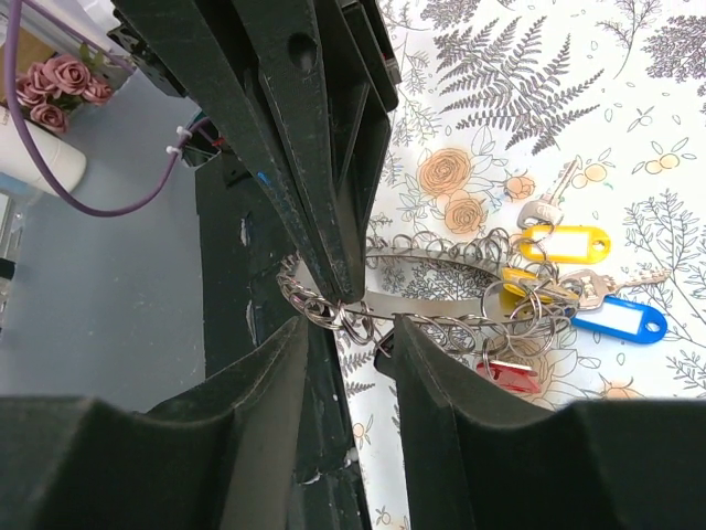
the blue tag aperture needed (inches) ... 0.8
the bare silver key at (543,210) distance from lens (inches) ... 10.5
the blue tag depth (inches) ... 8.7
